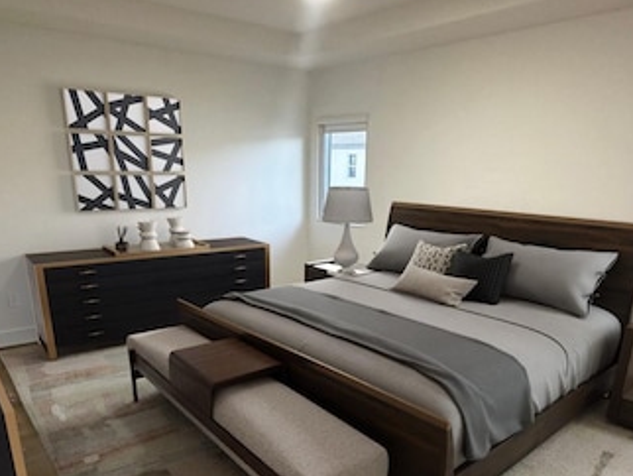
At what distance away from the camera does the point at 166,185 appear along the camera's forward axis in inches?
181

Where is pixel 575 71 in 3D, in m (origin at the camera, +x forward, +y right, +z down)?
(3.46, 1.67, -1.02)

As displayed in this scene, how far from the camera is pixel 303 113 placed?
5553 mm

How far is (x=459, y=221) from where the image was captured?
4019 mm

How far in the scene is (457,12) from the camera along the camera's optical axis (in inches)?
141

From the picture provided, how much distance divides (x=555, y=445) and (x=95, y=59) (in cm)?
422

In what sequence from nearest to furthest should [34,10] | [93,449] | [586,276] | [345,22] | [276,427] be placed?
[276,427]
[93,449]
[586,276]
[34,10]
[345,22]

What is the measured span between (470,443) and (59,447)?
2085mm

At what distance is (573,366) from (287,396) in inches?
59.1

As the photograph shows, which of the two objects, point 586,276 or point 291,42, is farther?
point 291,42

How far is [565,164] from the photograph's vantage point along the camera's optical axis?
351cm

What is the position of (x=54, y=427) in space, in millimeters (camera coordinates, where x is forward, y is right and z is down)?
(2715, -1475, 1082)

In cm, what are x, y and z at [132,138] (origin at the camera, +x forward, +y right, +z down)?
(439, -151, -76)

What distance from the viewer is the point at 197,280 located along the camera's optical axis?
14.4ft

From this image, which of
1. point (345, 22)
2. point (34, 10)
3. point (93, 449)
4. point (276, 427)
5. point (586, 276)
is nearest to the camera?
point (276, 427)

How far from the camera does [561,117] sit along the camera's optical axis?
3535mm

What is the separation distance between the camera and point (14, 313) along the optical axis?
13.1 ft

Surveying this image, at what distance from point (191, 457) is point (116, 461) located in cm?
37

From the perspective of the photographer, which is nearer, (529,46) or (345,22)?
(529,46)

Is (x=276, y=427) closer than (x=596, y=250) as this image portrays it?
Yes

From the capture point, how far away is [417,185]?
14.6 feet

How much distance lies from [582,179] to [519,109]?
0.69 meters

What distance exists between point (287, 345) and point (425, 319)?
31.3 inches
